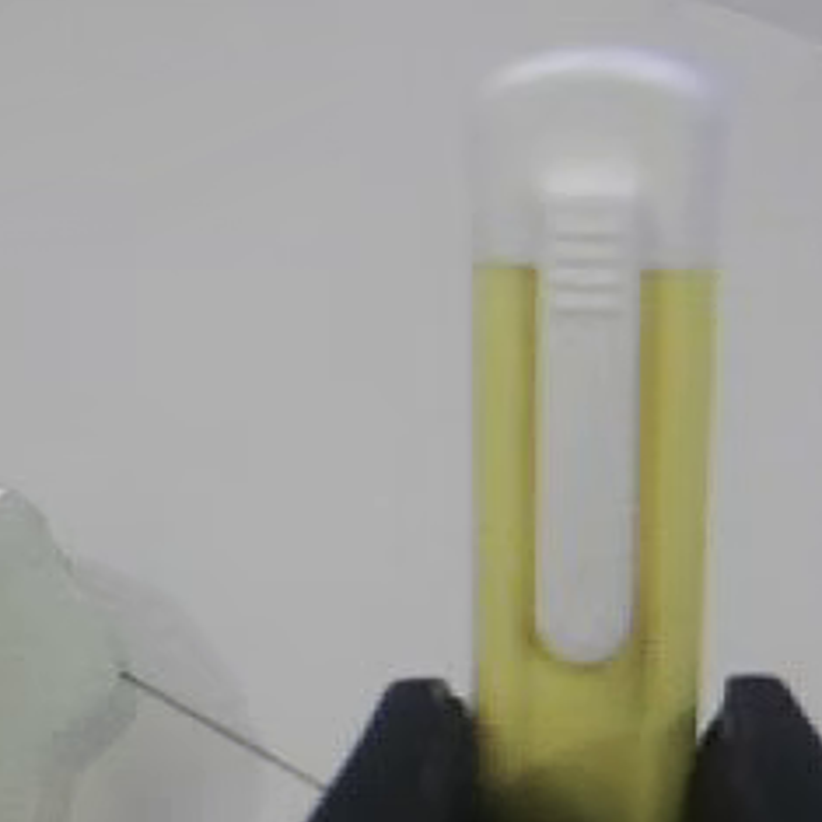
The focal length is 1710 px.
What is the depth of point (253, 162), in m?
0.806
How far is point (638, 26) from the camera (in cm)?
99.6
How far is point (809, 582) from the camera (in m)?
0.602
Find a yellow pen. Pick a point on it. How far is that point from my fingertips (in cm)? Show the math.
Where the fingertips would meet: pixel (573, 729), depth ~ 12.1 cm
Yellow pen: pixel (596, 141), depth ~ 10.2 cm
Ahead = object depth - fingertip depth = 10.2 - 12.1 = -1.9 cm
Right of the fingertips ~ 0.2 cm
Down from the fingertips ~ -3.9 cm
Total distance = sqrt(ahead**2 + right**2 + down**2) = sqrt((-1.9)**2 + 0.2**2 + (-3.9)**2) = 4.3 cm
